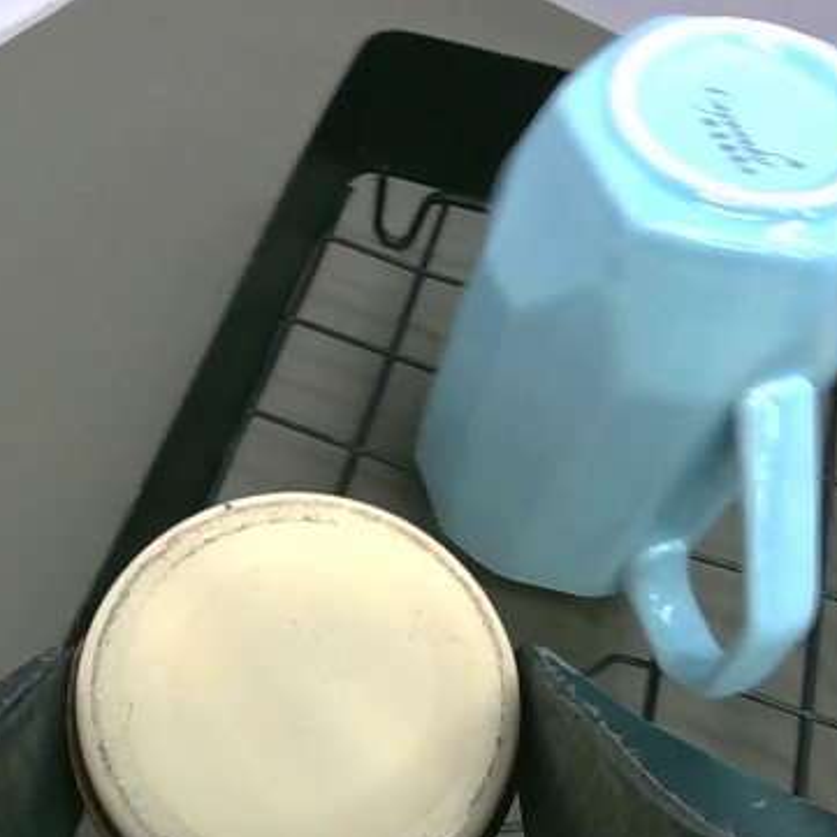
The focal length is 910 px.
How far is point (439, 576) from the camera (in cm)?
13.6
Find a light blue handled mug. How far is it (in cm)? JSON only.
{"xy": [708, 200], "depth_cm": 14.3}
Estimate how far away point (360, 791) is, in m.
0.119
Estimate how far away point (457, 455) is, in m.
0.216
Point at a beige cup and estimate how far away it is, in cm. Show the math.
Location: (295, 706)
Endpoints: (100, 831), (502, 630)
Apparent size = √((502 - 100)² + (831 - 630)²) = 449 px
True size ≈ 6.3 cm
Depth = focal length · true size / apparent size = 910 · 6.3 / 449 = 12.8 cm
